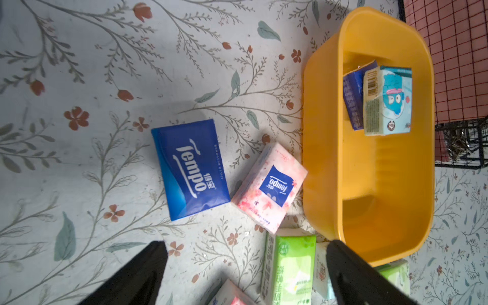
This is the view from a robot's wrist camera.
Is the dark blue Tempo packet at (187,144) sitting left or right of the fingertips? Left
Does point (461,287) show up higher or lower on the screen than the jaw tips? Lower
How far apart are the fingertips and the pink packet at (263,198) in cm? 7.5 cm
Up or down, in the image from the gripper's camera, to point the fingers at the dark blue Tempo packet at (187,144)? Up
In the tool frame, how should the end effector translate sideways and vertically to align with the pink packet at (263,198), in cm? Right by 1.9 cm / down by 2.5 cm
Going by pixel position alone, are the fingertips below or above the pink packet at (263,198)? Below
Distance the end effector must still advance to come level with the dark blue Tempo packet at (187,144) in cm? 6.8 cm
